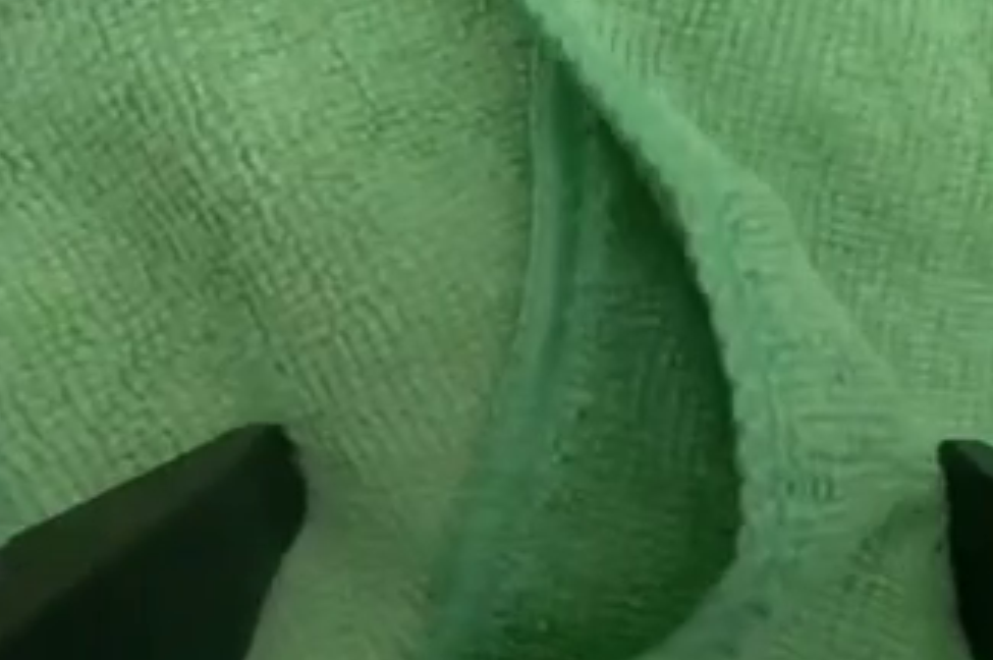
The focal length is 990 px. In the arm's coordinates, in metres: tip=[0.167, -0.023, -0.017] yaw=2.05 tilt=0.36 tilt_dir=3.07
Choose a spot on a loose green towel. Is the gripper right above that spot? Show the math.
Loose green towel: at (606, 359)
Going straight down, the gripper lands at: (617, 465)
Error right in the picture ~ -0.002 m
Error up in the picture ~ 0.013 m
Picture right, in the arm's axes = (cos(yaw), sin(yaw)) = (cos(2.05), sin(2.05)) = (-0.461, 0.887)
Picture up, in the arm's axes = (-sin(yaw), cos(yaw)) = (-0.887, -0.461)
Move = error right * picture right + error up * picture up = -0.002 * (-0.461, 0.887) + 0.013 * (-0.887, -0.461) = (-0.011, -0.008) m
Target = tip + move = (0.167, -0.023) + (-0.011, -0.008) = (0.156, -0.031) m
Distance to move = sqrt((-0.011)**2 + (-0.008)**2) = 0.014 m
Lined up (within 0.02 m)? 0.014 < 0.02, so yes
